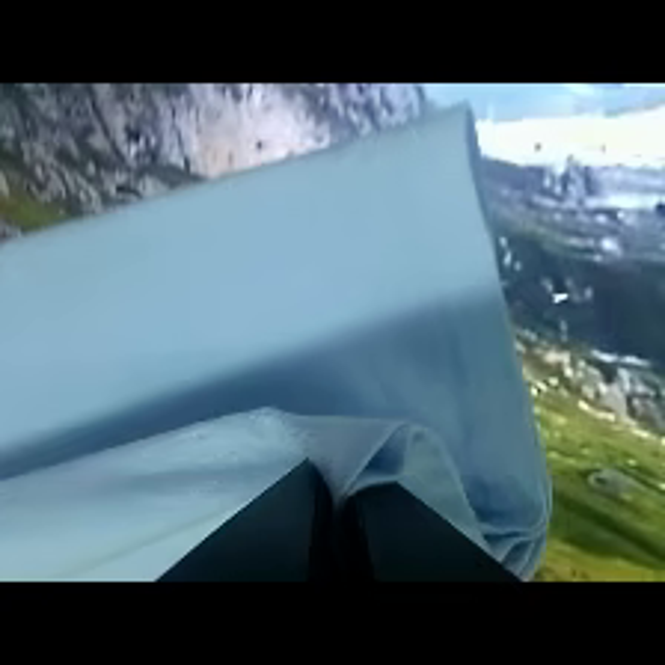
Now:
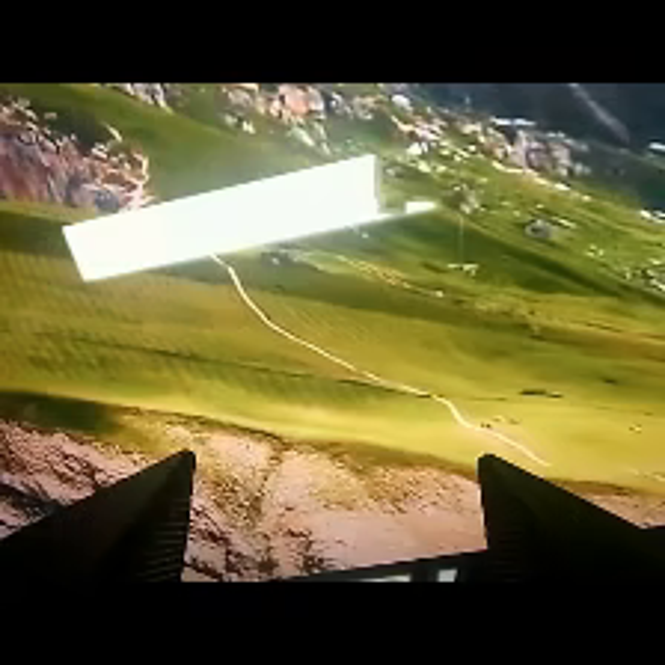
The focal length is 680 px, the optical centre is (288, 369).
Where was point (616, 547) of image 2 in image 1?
on the gripper
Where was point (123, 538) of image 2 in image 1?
on the gripper
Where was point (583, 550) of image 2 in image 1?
on the gripper
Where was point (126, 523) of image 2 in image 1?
on the gripper
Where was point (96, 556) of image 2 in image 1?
on the gripper
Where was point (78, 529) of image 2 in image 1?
on the gripper
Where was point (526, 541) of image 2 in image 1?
on the gripper
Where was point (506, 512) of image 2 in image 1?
on the gripper
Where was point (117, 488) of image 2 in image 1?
on the gripper
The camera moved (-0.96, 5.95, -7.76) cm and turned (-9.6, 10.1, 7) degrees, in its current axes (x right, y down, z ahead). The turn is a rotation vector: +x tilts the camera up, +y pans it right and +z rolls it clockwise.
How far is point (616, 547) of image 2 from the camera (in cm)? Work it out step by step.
Same point in image 1: it moves with the camera, so can't triangulate
Estimated depth ≈ 11.0 cm
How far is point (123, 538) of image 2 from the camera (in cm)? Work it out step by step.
Same point in image 1: it moves with the camera, so can't triangulate
Estimated depth ≈ 12.3 cm
